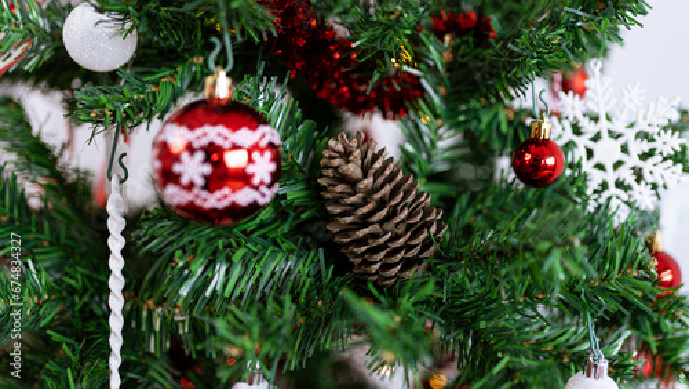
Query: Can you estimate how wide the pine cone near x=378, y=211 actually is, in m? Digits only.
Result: 0.050
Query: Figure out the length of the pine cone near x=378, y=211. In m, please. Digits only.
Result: 0.078
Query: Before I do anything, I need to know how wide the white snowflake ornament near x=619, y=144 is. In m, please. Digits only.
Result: 0.096
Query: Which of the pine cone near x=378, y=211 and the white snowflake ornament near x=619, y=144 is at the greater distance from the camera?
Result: white snowflake ornament
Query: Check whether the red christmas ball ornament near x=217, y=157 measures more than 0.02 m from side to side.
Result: Yep.
